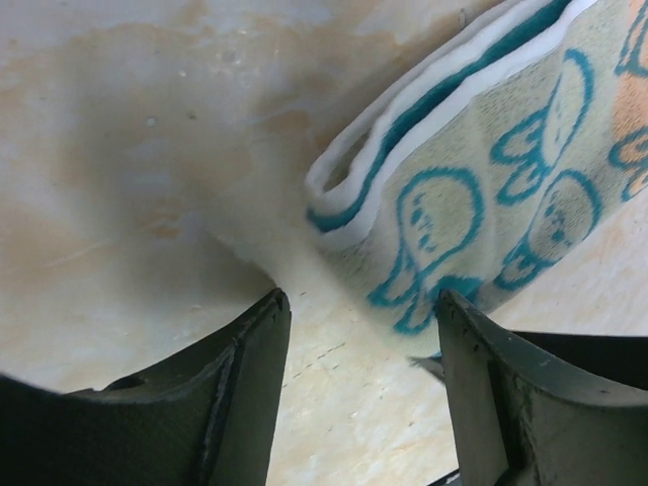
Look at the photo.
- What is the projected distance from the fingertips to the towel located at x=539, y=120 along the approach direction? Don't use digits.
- Five centimetres.
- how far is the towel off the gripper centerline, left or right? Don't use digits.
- Six centimetres right.
